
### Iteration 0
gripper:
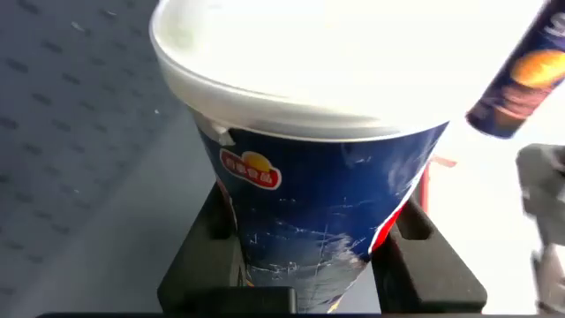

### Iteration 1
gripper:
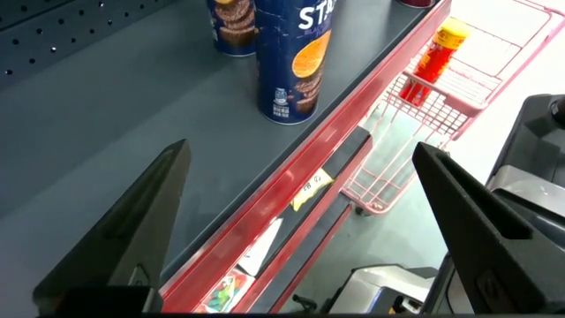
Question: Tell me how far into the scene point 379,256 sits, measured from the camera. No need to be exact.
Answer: 122 centimeters

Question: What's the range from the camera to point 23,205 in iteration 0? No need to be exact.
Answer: 21 centimeters

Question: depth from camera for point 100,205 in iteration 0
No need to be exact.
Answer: 27 centimeters

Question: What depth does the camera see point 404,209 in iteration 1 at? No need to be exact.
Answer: 133 centimeters

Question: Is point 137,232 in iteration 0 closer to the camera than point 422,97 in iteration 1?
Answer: yes

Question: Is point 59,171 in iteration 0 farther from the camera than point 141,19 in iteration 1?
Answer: no

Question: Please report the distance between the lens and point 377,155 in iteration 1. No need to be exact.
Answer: 141 centimeters

